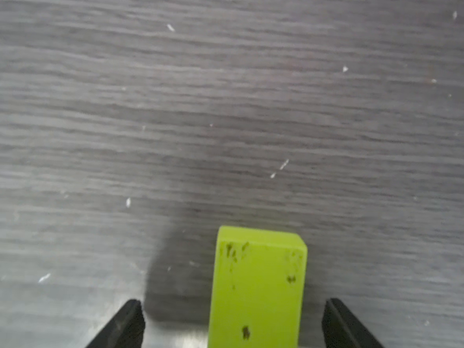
1. Work out how the tool tip must move in its own frame to touch the lime green block at column 260, row 259.
right by 0.6 cm; up by 2.8 cm; back by 0.4 cm
